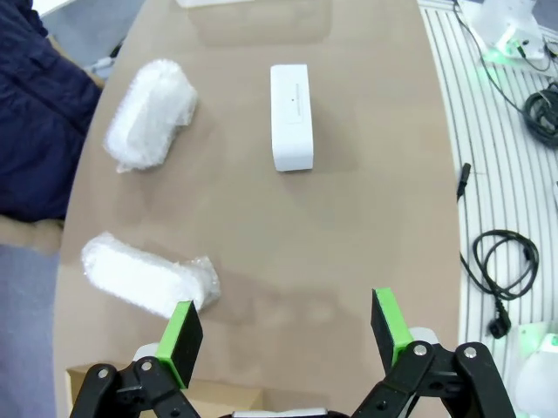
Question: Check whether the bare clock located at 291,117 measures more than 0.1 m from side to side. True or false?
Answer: false

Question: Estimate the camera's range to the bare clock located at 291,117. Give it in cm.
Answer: around 36.0 cm

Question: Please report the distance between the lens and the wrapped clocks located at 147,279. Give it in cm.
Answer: around 32.1 cm

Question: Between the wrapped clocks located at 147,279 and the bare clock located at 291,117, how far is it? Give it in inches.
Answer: around 9.7 in

